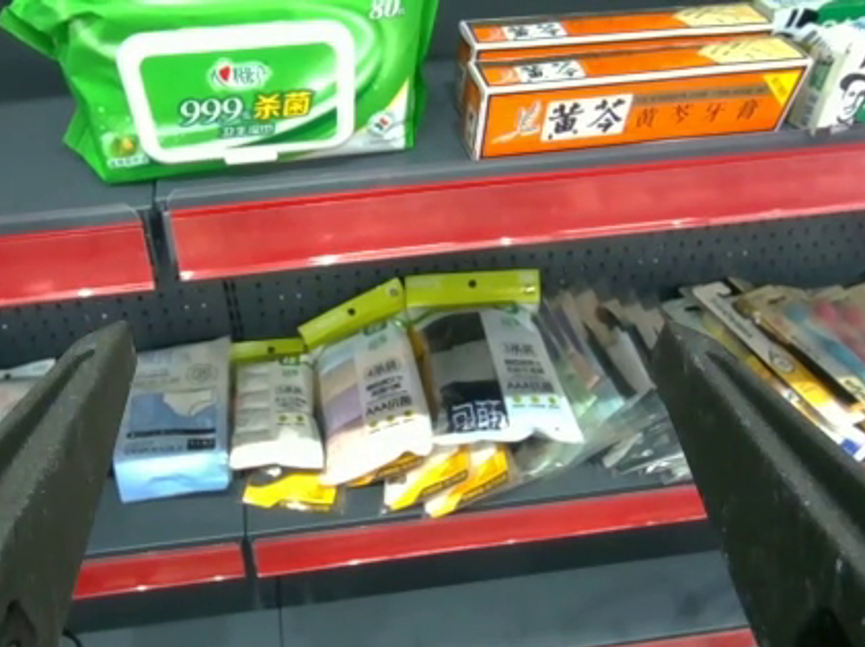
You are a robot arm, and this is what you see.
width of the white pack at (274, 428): 0.09m
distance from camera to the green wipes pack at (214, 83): 0.34m
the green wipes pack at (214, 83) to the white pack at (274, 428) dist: 0.43m
